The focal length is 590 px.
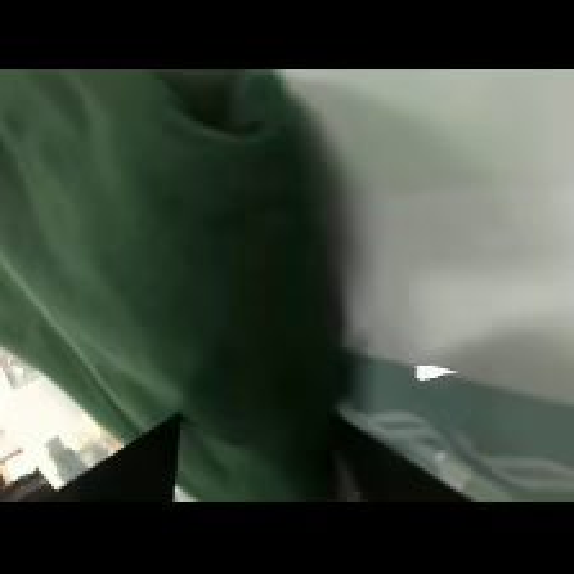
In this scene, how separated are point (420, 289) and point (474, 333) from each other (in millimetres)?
15

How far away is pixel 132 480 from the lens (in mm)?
138

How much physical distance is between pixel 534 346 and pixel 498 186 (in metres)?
0.03

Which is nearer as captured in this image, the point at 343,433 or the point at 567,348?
the point at 567,348

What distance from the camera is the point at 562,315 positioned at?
10.9cm

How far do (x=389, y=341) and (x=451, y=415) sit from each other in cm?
2.3

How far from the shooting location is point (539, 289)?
0.11 m

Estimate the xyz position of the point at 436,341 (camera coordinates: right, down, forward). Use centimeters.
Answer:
(3.4, 1.2, 13.7)

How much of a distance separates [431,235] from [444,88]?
0.03 m

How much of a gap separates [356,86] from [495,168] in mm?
33

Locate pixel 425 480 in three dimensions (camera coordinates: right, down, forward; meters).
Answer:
(0.034, 0.047, 0.143)

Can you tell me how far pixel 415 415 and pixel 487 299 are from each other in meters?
0.05

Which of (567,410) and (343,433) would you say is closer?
(567,410)

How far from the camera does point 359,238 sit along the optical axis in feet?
0.46

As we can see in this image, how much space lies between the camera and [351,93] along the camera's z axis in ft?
0.41

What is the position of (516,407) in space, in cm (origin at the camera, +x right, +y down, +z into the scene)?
(4.8, 2.6, 12.7)

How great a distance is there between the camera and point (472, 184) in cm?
11.3

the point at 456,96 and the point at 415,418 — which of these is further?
the point at 415,418

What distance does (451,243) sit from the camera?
0.401ft

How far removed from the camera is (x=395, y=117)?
0.390 feet

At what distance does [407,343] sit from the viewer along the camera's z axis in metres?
0.14
